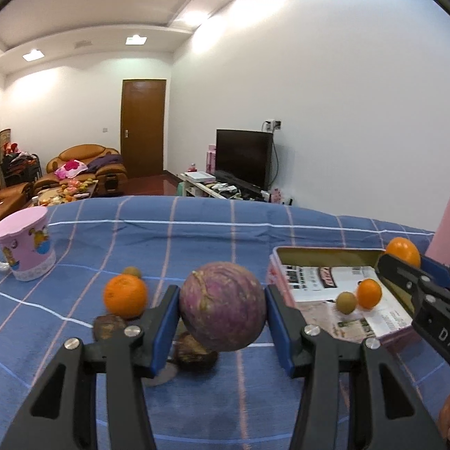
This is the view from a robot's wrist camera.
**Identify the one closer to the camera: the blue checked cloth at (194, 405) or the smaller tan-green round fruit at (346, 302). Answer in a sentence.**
Of the blue checked cloth at (194, 405) and the smaller tan-green round fruit at (346, 302), the one in front from the camera's view is the blue checked cloth.

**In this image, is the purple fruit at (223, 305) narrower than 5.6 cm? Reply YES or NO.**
YES.

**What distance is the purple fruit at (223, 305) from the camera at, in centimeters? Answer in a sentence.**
The z-distance from the camera to the purple fruit at (223, 305) is 9.0 cm.

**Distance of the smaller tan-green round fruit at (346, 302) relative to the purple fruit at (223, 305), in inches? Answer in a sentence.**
The vector from the purple fruit at (223, 305) to the smaller tan-green round fruit at (346, 302) has a length of 7.3 in.

